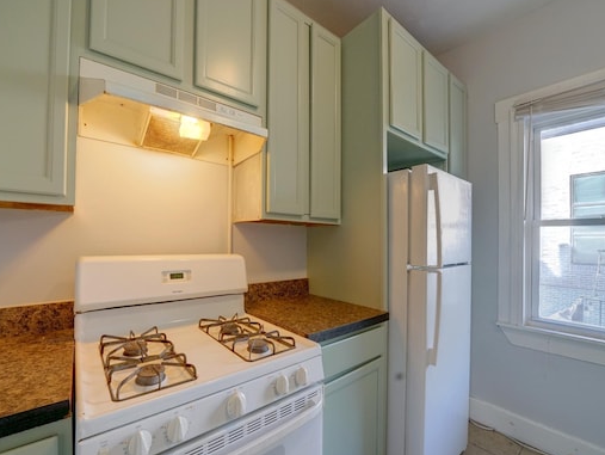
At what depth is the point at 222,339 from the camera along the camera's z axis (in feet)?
3.32

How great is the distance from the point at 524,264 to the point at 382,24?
5.64 ft

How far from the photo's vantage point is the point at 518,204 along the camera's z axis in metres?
2.02

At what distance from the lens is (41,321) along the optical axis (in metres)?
0.99

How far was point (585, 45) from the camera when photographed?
184 centimetres

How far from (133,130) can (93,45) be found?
0.38 m

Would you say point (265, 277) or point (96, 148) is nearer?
point (96, 148)

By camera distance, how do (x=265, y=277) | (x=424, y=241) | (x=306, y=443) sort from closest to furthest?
1. (x=306, y=443)
2. (x=424, y=241)
3. (x=265, y=277)

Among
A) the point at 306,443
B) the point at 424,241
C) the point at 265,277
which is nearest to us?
the point at 306,443

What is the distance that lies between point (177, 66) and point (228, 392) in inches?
46.5

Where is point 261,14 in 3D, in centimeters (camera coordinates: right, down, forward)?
(-21, -103, 139)

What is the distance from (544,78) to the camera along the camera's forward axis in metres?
1.96

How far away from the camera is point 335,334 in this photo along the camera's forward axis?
3.92ft

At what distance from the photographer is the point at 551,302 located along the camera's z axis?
6.34ft

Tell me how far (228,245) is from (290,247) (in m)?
0.46

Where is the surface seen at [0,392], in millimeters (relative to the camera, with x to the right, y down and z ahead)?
(-727, 396, 585)

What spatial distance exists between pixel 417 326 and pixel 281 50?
1.54 m

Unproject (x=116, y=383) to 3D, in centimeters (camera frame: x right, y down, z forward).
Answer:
(-50, 42, 68)

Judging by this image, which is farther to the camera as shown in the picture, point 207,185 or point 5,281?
point 207,185

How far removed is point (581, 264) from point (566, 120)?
876 mm

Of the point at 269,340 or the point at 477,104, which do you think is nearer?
the point at 269,340

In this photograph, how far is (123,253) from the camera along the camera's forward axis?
3.99 feet

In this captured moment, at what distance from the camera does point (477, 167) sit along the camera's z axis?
2.21m
